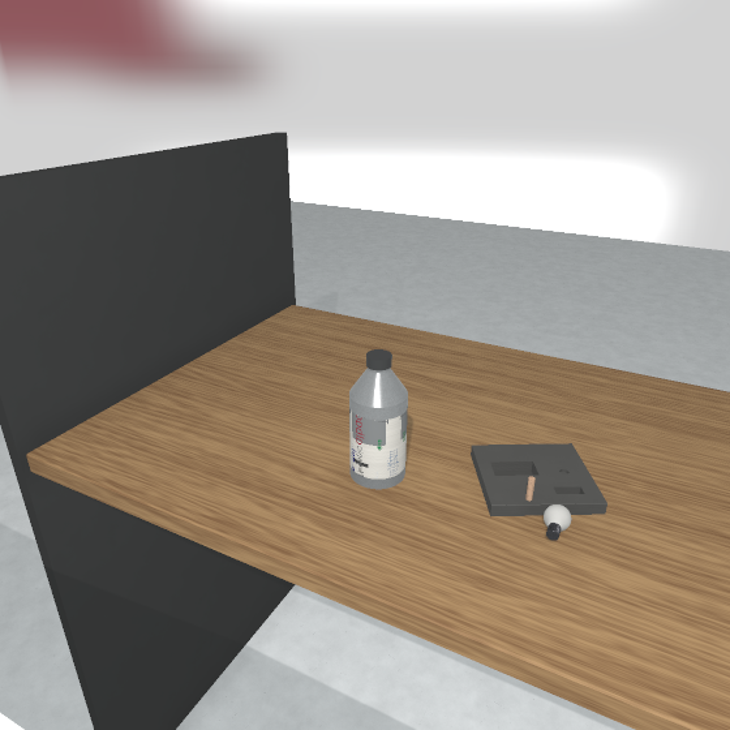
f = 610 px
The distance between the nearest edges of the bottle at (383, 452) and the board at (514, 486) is 9 cm.
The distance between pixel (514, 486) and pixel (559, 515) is 7 cm.
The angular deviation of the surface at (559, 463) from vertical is 89 degrees.
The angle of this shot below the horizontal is 26 degrees.
